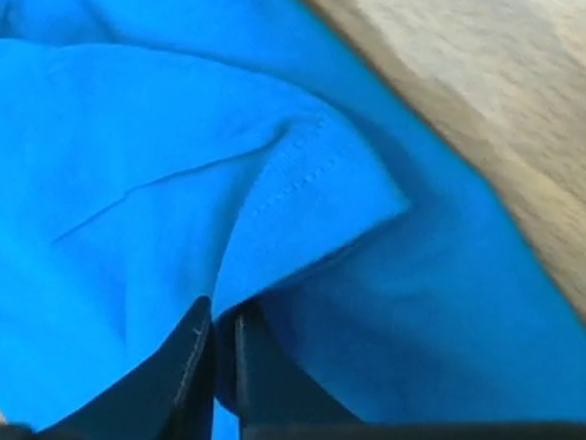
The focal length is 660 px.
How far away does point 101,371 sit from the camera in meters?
0.201

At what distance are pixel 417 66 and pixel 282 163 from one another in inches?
1.37

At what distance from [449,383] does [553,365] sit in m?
0.021

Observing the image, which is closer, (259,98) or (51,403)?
(259,98)

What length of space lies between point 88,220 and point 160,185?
1.26 inches

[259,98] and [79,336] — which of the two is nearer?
[259,98]

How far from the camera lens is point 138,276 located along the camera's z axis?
16.9 cm

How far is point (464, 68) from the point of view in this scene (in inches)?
5.33

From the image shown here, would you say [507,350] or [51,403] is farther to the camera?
[51,403]

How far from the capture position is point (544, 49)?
12.8 centimetres

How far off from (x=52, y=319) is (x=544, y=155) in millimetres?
154

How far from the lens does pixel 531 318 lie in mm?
136

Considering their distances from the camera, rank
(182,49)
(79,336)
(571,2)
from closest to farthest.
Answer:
(571,2)
(182,49)
(79,336)

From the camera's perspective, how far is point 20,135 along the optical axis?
186 millimetres

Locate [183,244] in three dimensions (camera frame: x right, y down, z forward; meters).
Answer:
(-0.027, 0.006, 0.160)

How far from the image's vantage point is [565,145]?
0.427 ft

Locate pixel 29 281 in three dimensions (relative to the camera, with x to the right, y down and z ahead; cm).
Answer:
(-8.6, 2.0, 20.8)

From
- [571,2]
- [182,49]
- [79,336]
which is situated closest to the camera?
[571,2]

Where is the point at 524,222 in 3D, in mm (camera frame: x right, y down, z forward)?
(47, 1, 137)

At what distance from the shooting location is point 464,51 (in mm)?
135

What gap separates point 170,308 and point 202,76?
58 millimetres

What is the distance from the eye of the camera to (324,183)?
13.8 centimetres

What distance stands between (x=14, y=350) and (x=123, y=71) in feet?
0.384
